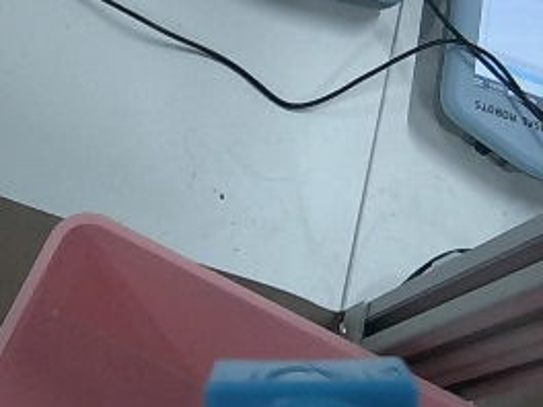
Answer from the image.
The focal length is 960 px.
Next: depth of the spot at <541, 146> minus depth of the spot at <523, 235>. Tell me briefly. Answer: 30.2 centimetres more distance.
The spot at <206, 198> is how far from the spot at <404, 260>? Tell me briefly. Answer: Estimated: 13.3 centimetres.
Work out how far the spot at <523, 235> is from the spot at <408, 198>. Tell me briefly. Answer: roughly 29.4 centimetres
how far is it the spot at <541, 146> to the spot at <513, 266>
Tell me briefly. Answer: Roughly 31.9 centimetres in a straight line.
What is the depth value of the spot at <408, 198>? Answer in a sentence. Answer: The spot at <408, 198> sits about 62.5 centimetres away.
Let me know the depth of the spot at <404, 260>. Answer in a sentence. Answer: The depth is 60.8 centimetres.
